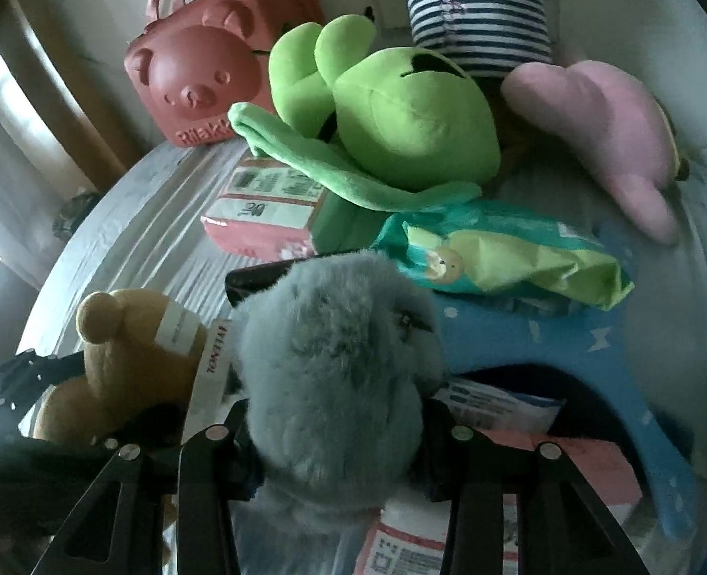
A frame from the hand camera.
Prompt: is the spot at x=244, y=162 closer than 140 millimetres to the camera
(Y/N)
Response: N.

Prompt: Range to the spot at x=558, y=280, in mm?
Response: Approx. 131 millimetres.

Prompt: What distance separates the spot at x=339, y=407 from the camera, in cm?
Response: Approx. 8.0 centimetres.

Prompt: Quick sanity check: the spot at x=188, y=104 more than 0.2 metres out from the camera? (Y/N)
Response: Y.

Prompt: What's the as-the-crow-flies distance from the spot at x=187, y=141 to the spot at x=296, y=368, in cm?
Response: Approx. 46.8 centimetres.

